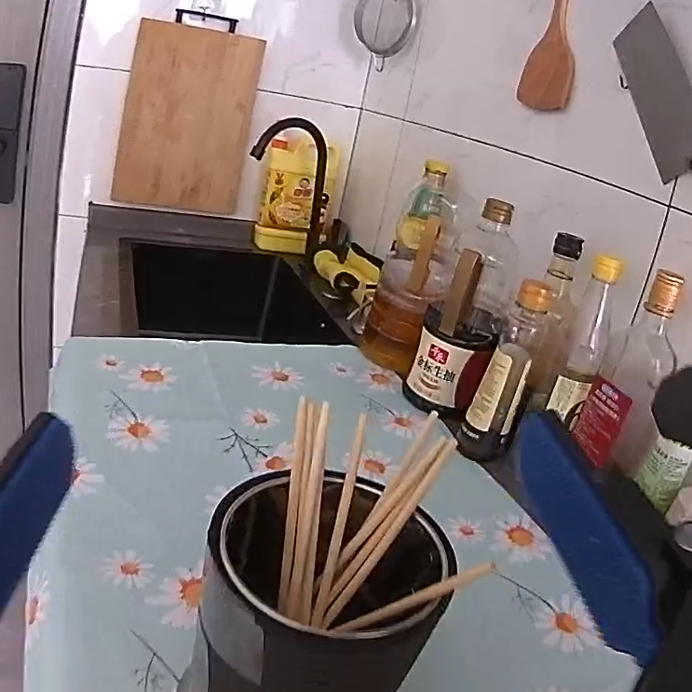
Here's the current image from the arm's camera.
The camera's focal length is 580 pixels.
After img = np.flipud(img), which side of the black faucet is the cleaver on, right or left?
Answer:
right
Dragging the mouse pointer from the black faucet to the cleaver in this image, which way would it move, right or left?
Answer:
right
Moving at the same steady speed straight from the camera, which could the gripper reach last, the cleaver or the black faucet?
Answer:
the black faucet
